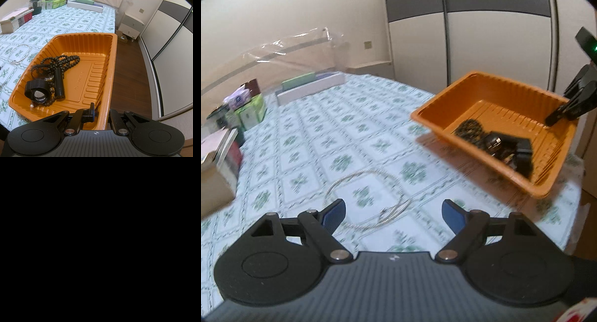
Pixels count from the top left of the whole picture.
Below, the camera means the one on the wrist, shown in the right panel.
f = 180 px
The floral tablecloth @ (319, 139) — depth? 40.7 cm
Could you check if the flat white box @ (309, 86) is closer to the camera than 100 cm? yes
What's the distance to the spot at pixel (319, 245) from the camera position? 6.5 cm
Determine the distance from the flat white box @ (309, 86) to the floral tablecloth @ (319, 139). 50.9 cm
What distance is the spot at pixel (501, 112) from the camera at? 32.4 cm
Report the depth value at the spot at pixel (370, 212). 22.7 cm
Quick one: depth of the spot at pixel (529, 176)? 20.2 cm
Which of these is closer to the viewer: the spot at pixel (390, 147) or the spot at pixel (505, 40)? the spot at pixel (390, 147)
